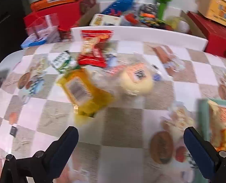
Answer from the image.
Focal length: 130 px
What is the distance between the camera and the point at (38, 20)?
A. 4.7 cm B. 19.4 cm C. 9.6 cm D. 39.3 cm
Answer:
D. 39.3 cm
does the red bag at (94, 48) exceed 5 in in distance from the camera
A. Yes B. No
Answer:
A. Yes
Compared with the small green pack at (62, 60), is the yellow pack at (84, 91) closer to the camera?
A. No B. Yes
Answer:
B. Yes
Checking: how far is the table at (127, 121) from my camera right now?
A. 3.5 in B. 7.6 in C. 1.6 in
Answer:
B. 7.6 in
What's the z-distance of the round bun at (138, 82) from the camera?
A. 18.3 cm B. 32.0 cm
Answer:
A. 18.3 cm
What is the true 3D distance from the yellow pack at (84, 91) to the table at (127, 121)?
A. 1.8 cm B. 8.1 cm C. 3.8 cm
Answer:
B. 8.1 cm
